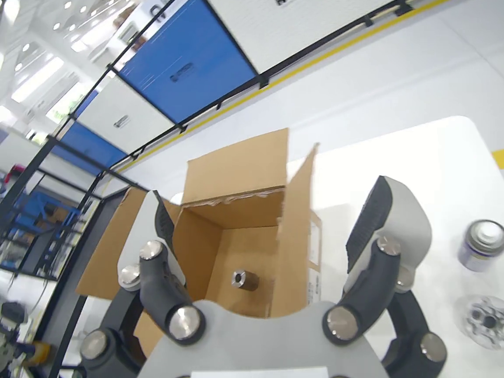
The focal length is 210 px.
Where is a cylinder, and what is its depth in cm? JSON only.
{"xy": [245, 280], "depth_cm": 42.4}
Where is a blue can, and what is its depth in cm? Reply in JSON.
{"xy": [484, 244], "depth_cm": 22.6}
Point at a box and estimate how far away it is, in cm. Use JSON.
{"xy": [236, 184], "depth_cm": 43.0}
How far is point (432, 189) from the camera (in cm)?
37.3
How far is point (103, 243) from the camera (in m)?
0.41
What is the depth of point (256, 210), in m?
0.47
